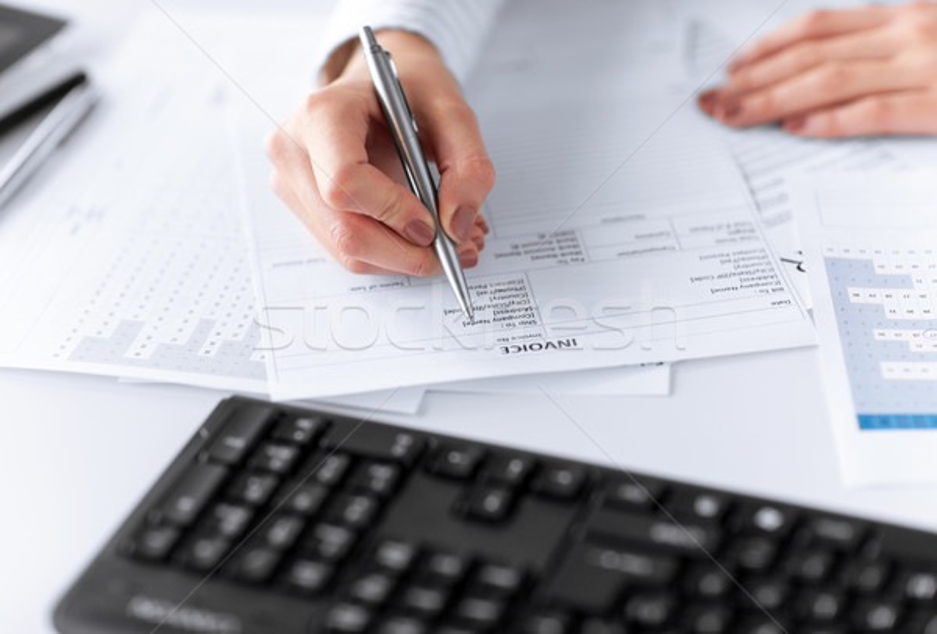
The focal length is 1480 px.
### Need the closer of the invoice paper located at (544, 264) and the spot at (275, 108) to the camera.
invoice paper located at (544, 264)

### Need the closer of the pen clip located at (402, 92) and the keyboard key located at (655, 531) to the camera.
keyboard key

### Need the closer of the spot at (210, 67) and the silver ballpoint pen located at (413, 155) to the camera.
silver ballpoint pen located at (413, 155)

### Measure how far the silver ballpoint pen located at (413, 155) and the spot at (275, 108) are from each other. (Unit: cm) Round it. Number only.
16

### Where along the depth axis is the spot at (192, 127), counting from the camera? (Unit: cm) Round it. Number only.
72

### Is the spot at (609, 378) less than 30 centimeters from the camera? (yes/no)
no

